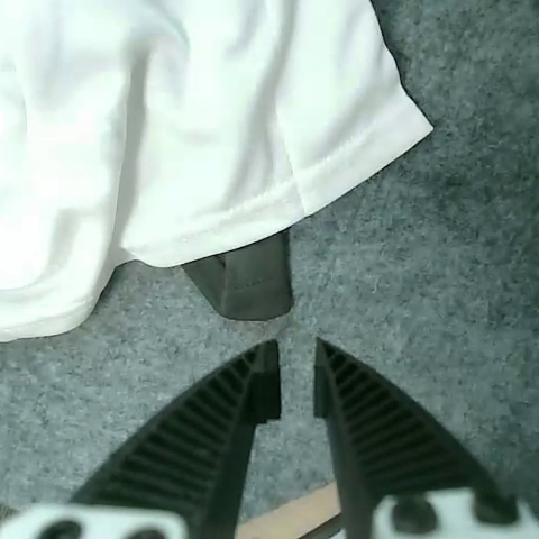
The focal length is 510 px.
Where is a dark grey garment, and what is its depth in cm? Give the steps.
Pixel: (246, 282)
Endpoints: (234, 249), (258, 321)
Span in pixels = √((258 − 234)² + (321 − 249)²) = 76 px
Physical span ≈ 3.5 cm
Depth = focal length × physical span / span in pixels = 510 × 3.5 / 76 = 23.5 cm
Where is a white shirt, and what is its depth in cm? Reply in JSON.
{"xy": [119, 135], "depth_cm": 18.5}
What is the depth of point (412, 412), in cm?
9.8
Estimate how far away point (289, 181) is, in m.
0.21
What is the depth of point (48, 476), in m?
0.26
